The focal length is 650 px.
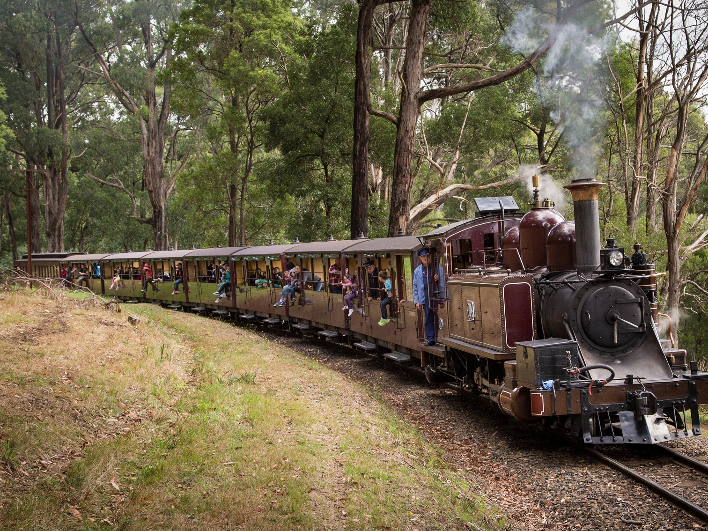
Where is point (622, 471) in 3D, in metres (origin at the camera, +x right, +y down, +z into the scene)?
(2.96, 2.27, 7.05)

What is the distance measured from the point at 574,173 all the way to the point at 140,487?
24.1 metres

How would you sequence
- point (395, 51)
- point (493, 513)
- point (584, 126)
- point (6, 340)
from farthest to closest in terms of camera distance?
point (395, 51)
point (584, 126)
point (6, 340)
point (493, 513)

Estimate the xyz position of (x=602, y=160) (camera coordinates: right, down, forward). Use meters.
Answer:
(10.57, -4.45, 27.21)

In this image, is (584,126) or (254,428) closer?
(254,428)

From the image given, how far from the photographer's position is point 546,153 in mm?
30344

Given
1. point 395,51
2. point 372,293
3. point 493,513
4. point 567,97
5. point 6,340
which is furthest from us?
point 395,51

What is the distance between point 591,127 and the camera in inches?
923

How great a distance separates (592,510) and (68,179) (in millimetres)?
42030

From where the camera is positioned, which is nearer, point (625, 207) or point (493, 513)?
point (493, 513)

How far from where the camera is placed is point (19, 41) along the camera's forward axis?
40975 mm

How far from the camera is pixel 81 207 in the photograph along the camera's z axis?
49.9m

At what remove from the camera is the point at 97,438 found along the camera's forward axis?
6.84 m

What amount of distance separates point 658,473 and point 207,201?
3496 centimetres

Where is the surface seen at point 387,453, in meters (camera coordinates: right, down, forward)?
(0.39, 2.18, 7.56)

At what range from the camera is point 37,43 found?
41.5m

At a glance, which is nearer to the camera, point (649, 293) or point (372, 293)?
point (649, 293)

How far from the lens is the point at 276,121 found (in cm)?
2808

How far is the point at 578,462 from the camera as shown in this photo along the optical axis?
761cm

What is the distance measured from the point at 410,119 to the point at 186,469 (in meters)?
14.4

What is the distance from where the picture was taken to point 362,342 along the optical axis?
52.8 ft

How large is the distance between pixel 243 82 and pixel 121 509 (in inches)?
1120

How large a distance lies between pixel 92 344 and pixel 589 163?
51.2ft
